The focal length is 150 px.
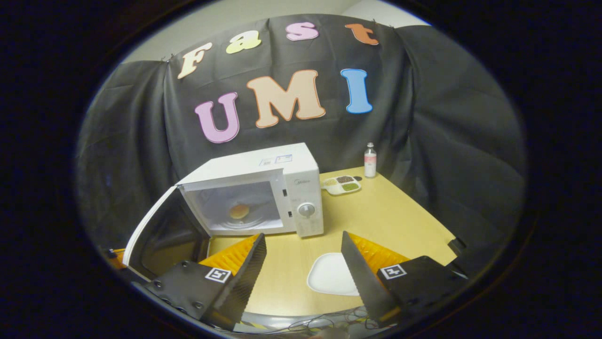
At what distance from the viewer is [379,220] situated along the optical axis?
0.410 metres

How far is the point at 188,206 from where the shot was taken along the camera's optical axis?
35.9 cm

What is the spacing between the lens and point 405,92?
57.8 cm

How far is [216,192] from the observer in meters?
0.573

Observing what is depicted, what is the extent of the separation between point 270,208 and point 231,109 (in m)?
0.587

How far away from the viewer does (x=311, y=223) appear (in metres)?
0.382

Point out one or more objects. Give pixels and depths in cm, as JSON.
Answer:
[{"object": "white plate", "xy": [331, 280], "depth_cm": 24.8}, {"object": "wooden table", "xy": [390, 221], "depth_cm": 39.1}, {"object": "small round bun", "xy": [239, 211], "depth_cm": 48.9}, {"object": "microwave oven", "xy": [263, 193], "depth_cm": 62.5}, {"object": "divided dish", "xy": [342, 184], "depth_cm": 65.4}]

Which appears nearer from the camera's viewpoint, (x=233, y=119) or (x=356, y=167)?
(x=233, y=119)

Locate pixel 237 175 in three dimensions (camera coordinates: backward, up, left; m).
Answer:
(-0.344, -0.008, 0.157)

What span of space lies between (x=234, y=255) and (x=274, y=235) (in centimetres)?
37.9

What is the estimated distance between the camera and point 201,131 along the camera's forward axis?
2.232 feet

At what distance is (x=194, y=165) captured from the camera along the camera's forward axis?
763 millimetres

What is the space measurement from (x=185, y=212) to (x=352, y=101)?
87.6cm

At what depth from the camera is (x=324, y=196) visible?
2.012 ft

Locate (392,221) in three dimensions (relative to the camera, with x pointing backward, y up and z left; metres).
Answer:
(-0.391, -0.174, -0.288)

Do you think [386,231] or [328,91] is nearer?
[386,231]

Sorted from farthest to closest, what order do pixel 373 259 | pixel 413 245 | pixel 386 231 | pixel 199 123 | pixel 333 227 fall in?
1. pixel 199 123
2. pixel 333 227
3. pixel 386 231
4. pixel 413 245
5. pixel 373 259

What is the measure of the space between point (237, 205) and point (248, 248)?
463 mm
